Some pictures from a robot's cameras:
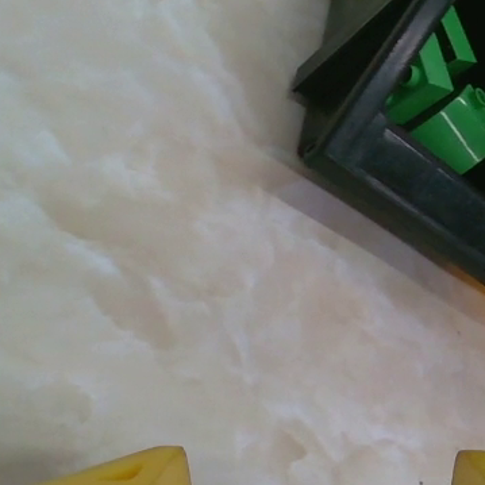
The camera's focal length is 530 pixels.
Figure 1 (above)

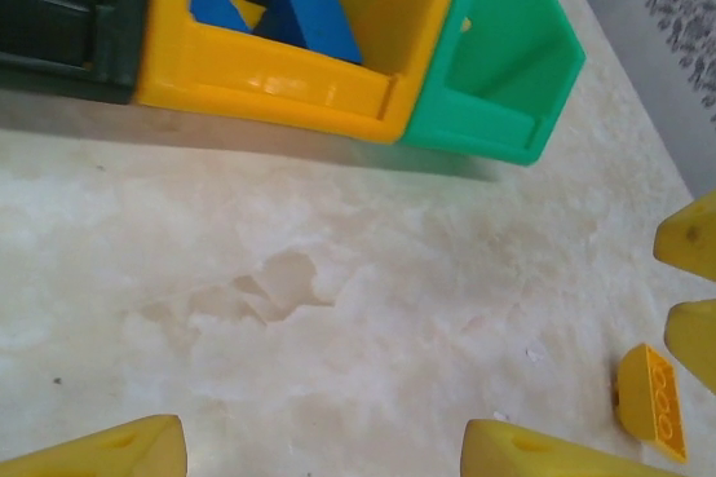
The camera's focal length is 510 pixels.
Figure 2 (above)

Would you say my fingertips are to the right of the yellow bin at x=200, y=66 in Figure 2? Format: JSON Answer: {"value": true}
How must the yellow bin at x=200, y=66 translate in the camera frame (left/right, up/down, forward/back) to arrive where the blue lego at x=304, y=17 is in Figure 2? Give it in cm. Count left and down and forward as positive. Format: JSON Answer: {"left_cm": -3.3, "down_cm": -4.2, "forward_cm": 5.3}
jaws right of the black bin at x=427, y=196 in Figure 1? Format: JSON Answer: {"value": false}
